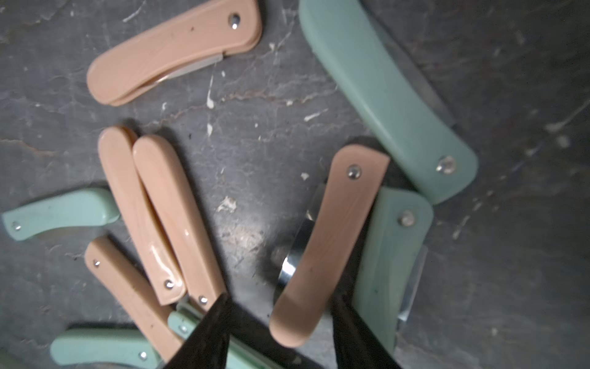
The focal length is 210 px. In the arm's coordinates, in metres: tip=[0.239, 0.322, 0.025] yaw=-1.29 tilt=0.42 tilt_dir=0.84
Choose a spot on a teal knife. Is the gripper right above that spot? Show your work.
Teal knife: at (389, 255)
Where the gripper would land: (285, 303)
Gap right in the image ≈ 0.044 m
Gap up in the image ≈ 0.023 m
Image right, in the arm's axes = (cos(yaw), sin(yaw)) = (cos(-1.29), sin(-1.29)) = (0.277, -0.961)
Image up, in the arm's axes = (-sin(yaw), cos(yaw)) = (0.961, 0.277)
Move = gap right × image right + gap up × image up = 0.044 × (0.277, -0.961) + 0.023 × (0.961, 0.277) = (0.034, -0.036) m
Goal = tip + move = (0.239, 0.322) + (0.034, -0.036) = (0.273, 0.286) m
Distance to move = √(0.034² + (-0.036)²) = 0.050 m
Lined up (within 0.02 m)? 0.050 ≥ 0.02, so no
